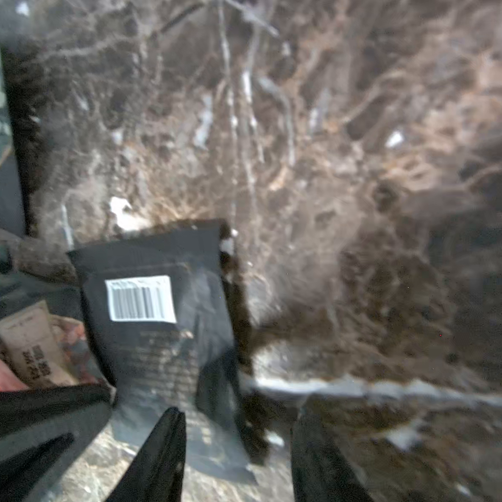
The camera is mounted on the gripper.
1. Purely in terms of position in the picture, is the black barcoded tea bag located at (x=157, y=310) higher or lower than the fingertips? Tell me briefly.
The black barcoded tea bag located at (x=157, y=310) is higher in the picture.
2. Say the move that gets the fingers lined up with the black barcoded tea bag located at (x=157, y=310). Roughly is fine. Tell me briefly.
Correction is 32 mm to the left and 17 mm up.
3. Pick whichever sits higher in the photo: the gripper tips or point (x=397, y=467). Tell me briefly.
In the photo, the gripper tips appear higher than point (x=397, y=467).
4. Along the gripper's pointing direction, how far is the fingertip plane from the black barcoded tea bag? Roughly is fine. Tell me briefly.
I'd say 30 mm.
